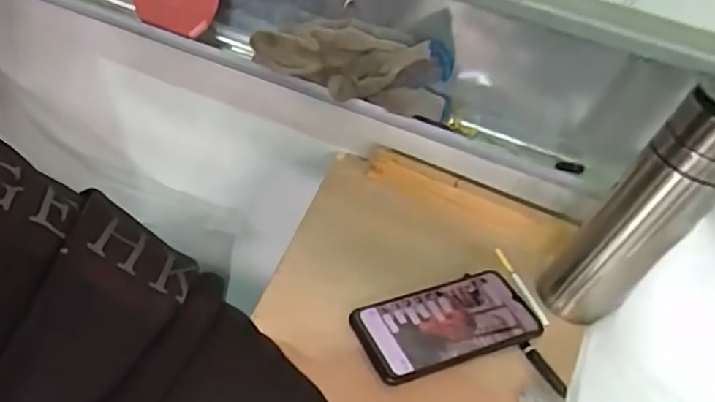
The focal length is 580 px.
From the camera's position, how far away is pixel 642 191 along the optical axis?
556 millimetres

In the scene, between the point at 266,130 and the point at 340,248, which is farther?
the point at 266,130

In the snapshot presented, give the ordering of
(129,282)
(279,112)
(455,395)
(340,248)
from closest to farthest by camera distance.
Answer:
(129,282)
(455,395)
(340,248)
(279,112)

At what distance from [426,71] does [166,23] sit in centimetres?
29.6

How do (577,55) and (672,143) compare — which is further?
(577,55)

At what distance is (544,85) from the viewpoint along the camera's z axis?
1117 millimetres

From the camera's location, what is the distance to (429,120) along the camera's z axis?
2.025 feet

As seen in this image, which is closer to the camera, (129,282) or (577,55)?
(129,282)

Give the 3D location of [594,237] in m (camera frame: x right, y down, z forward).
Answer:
(0.214, 0.036, 0.597)

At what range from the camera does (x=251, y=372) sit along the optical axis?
214 mm

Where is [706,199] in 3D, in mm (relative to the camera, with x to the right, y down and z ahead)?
(271, 1, 530)

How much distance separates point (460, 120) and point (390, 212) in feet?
0.41

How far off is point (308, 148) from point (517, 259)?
10.54 inches

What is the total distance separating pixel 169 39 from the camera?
24.24 inches

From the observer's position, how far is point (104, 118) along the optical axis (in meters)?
0.76

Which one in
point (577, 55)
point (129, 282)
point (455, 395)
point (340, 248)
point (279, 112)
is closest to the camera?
point (129, 282)

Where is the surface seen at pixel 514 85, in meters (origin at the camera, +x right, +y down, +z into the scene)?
(0.269, -0.205, 1.133)

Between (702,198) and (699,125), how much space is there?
0.210ft

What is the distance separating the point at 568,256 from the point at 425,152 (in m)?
0.17

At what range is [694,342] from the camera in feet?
1.74

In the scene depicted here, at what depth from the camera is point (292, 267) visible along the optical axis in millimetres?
558

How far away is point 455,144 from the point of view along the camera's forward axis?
2.101 ft

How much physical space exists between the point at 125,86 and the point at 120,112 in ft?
0.14
